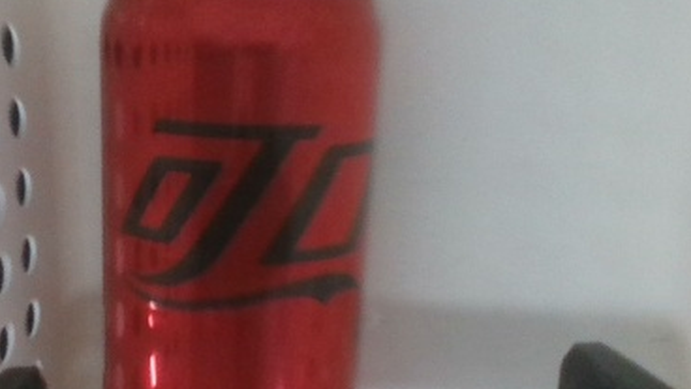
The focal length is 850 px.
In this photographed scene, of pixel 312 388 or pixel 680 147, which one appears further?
pixel 680 147

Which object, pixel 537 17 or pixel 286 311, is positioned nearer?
pixel 286 311

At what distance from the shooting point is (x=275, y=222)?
0.162 metres

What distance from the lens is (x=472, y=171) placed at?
0.206m

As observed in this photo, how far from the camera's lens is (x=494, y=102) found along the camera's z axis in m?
0.203

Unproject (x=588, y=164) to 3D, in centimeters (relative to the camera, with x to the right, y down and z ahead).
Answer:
(5.7, -0.7, 20.7)

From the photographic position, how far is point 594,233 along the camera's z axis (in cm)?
21.0

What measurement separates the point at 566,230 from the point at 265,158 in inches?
3.42

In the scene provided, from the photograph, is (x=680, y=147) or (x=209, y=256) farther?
(x=680, y=147)

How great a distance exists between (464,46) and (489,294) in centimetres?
6.0

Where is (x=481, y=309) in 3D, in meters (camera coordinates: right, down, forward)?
(0.033, 0.028, 0.212)

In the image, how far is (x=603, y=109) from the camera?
0.205 m

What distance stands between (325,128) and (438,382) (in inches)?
3.17

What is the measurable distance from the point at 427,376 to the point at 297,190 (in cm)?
7.4

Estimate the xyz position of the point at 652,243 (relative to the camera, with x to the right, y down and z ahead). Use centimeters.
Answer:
(7.3, 1.2, 21.0)

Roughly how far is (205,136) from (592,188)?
0.100 meters

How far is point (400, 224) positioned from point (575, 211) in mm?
42

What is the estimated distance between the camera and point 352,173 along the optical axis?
0.566ft

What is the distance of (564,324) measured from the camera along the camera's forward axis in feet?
0.702

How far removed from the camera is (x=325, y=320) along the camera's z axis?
0.574 ft

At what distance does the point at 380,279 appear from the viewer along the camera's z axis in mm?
209
